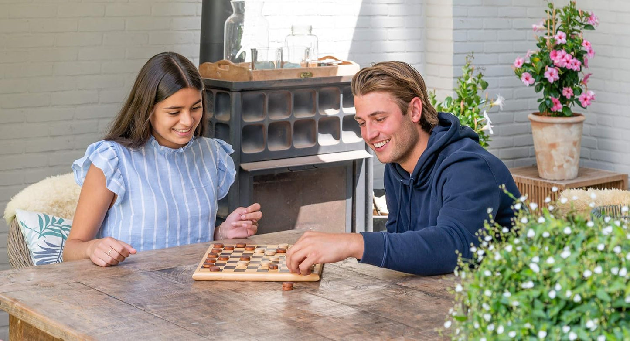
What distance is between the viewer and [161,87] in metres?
2.55

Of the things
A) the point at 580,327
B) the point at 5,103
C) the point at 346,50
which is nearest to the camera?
the point at 580,327

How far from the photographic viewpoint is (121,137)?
2629 mm

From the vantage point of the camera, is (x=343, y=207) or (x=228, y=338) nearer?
(x=228, y=338)

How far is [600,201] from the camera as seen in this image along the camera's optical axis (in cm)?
366

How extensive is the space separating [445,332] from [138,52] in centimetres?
299

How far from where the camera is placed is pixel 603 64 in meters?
5.34

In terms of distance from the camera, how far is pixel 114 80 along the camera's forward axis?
412 centimetres

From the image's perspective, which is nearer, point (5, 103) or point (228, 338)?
point (228, 338)

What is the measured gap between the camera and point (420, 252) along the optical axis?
2002mm

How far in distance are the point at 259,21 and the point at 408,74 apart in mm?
1835

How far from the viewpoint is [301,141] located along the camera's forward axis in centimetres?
401

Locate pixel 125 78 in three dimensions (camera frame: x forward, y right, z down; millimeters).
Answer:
(4156, -1001, -484)

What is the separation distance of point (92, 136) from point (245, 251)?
2.09 metres

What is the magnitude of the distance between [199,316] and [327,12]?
3504mm

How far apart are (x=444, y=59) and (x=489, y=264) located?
4.35 m

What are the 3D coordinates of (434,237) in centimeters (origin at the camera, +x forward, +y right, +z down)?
(203, 31, 17)

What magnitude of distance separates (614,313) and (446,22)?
446 centimetres

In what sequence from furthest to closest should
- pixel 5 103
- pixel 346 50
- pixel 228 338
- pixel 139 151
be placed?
pixel 346 50
pixel 5 103
pixel 139 151
pixel 228 338

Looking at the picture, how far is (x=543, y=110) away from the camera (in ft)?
16.2

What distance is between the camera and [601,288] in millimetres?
1024

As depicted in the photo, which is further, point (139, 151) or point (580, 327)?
point (139, 151)

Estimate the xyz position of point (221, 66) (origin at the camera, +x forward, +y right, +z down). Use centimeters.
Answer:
(377, -45, -50)
